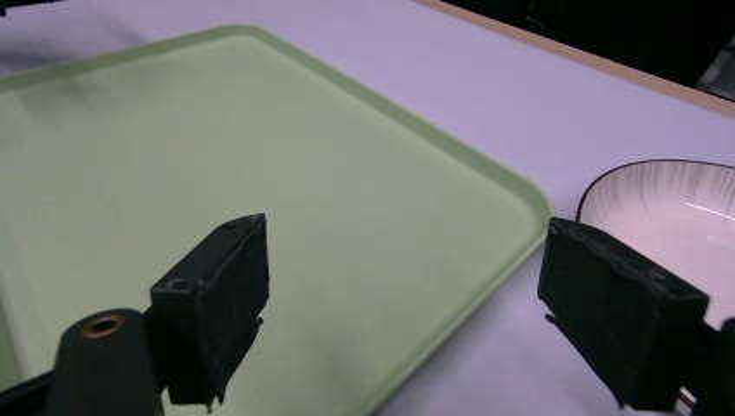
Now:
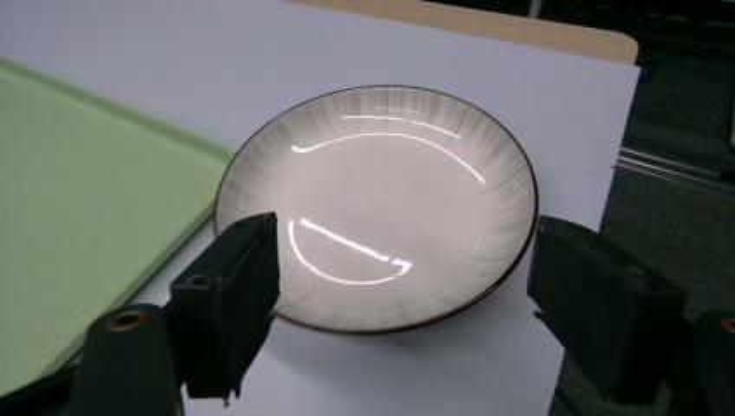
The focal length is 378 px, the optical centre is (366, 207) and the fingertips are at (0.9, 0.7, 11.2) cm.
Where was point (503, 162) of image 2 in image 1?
out of view
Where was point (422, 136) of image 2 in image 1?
out of view
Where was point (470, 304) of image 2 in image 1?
out of view
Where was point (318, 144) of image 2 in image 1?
[642, 215]
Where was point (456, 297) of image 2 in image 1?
out of view
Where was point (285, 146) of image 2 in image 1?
[611, 206]
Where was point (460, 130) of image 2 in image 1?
out of view
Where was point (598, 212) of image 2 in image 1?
out of view
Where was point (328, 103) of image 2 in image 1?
[665, 170]
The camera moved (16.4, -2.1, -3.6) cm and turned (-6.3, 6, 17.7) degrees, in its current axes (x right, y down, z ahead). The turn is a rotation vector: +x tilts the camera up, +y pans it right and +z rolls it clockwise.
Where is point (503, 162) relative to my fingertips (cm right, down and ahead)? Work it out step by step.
In image 1: out of view, so can't triangulate
Depth by eye ≈ 23.1 cm
Right of the camera = (x − centre x) × depth ÷ focal length = (503 − 366) × 23.1 ÷ 378 = 8.4 cm
Down from the camera = (y − centre y) × depth ÷ focal length = (162 − 207) × 23.1 ÷ 378 = -2.8 cm
From the fingertips = (right, down, depth) − fingertips = (8.4, -2.8, 23.1) − (0.9, 0.7, 11.2) = (7.5, -3.5, 11.9) cm
Between the fingers? no
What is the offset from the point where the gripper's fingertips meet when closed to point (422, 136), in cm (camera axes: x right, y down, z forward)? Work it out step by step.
In image 1: out of view, so can't triangulate
Depth by eye ≈ 26.8 cm
Right of the camera = (x − centre x) × depth ÷ focal length = (422 − 366) × 26.8 ÷ 378 = 4.0 cm
Down from the camera = (y − centre y) × depth ÷ focal length = (136 − 207) × 26.8 ÷ 378 = -5.0 cm
From the fingertips = (right, down, depth) − fingertips = (4.0, -5.0, 26.8) − (0.9, 0.7, 11.2) = (3.1, -5.7, 15.6) cm
Between the fingers? no
